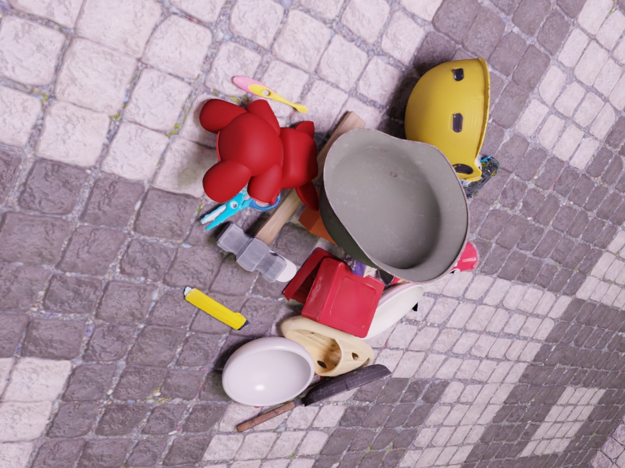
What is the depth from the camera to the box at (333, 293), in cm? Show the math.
Edge pixels: (295, 274), (373, 317)
Actual size parallel to the image plane ≈ 17.4 cm
Apparent size = √((373 - 295)² + (317 - 274)²) = 89 px
Focal length ≈ 600 px
Depth = focal length · actual size / apparent size = 600 · 17.4 / 89 = 117.3 cm
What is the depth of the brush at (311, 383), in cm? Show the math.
Edge pixels: (260, 408), (324, 376)
Actual size parallel to the image plane ≈ 15.2 cm
Apparent size = √((324 - 260)² + (408 - 376)²) = 72 px
Depth = focal length · actual size / apparent size = 600 · 15.2 / 72 = 126.7 cm
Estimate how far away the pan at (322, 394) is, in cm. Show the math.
Edge pixels: (236, 426), (387, 368)
Actual size parallel to the image plane ≈ 35.2 cm
Apparent size = √((387 - 236)² + (426 - 368)²) = 162 px
Depth = focal length · actual size / apparent size = 600 · 35.2 / 162 = 130.4 cm
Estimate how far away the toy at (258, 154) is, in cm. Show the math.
Edge pixels: (205, 173), (318, 173)
Actual size parallel to the image plane ≈ 17.3 cm
Apparent size = 318 - 205 = 113 px
Depth = focal length · actual size / apparent size = 600 · 17.3 / 113 = 91.9 cm
